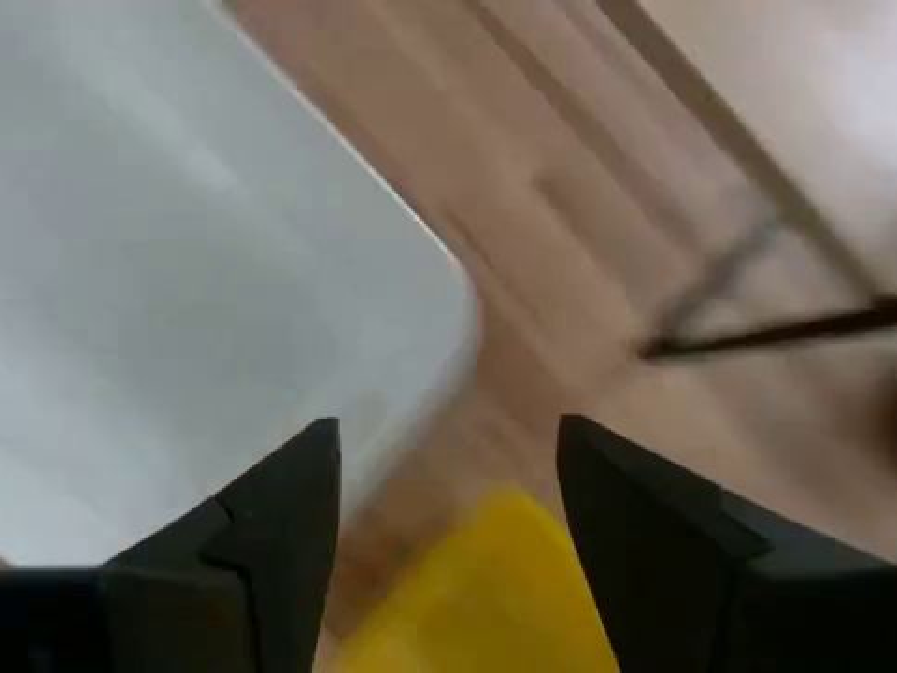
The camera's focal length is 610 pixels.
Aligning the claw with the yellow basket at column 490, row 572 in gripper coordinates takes 2.9cm right and 15.0cm down.
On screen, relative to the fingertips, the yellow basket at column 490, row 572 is lower.
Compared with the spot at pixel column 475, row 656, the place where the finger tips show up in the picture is higher.
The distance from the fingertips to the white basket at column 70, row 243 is 24.0cm.
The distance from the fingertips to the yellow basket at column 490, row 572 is 20.6cm.
